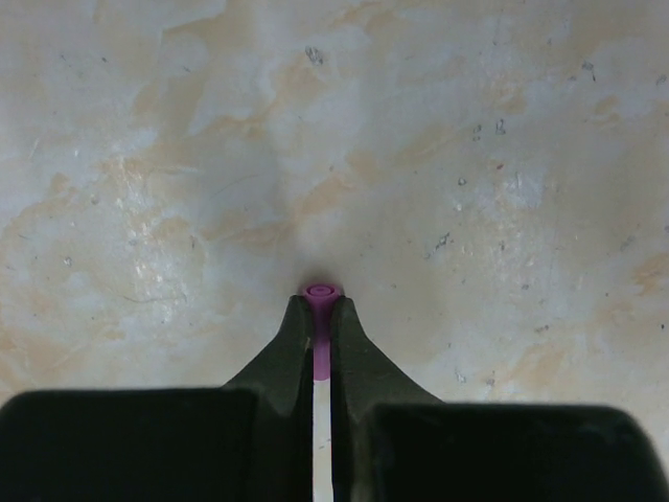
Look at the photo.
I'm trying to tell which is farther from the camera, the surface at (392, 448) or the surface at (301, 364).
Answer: surface at (301, 364)
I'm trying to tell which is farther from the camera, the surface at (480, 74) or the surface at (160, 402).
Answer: surface at (480, 74)
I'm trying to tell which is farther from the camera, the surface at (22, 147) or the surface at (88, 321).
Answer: surface at (88, 321)
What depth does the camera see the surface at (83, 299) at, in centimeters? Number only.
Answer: 15.0
